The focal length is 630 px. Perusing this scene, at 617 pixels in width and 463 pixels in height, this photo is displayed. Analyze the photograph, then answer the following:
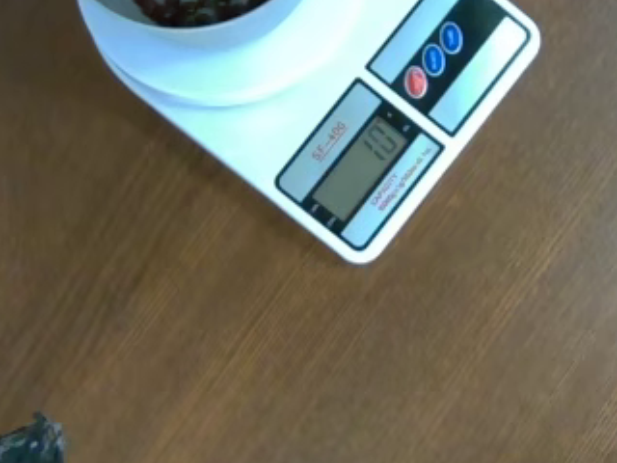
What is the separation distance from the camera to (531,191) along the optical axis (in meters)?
0.314

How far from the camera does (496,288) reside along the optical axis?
310 mm

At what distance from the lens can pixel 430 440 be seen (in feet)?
1.000

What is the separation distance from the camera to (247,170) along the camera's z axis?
31.2cm

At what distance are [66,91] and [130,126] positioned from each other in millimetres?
42

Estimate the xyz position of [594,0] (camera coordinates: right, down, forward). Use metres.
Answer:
(0.153, -0.123, 0.322)

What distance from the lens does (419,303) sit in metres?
0.314

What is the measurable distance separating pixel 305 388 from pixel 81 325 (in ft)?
0.401

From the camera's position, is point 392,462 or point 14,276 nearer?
point 392,462

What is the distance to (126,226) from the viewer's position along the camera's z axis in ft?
1.119

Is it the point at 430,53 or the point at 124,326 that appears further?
the point at 124,326

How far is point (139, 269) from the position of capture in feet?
1.105

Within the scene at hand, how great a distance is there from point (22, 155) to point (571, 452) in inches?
12.87

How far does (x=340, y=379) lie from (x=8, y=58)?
254 millimetres

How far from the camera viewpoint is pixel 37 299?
0.343 meters

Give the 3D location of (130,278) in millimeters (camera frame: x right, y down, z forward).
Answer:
(-92, 25, 337)

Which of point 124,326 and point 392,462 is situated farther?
point 124,326

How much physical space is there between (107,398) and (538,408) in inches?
8.65

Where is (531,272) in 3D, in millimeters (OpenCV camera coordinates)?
(113, 21, 309)

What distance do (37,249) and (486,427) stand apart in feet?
0.826

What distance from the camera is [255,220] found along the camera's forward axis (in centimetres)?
33.2
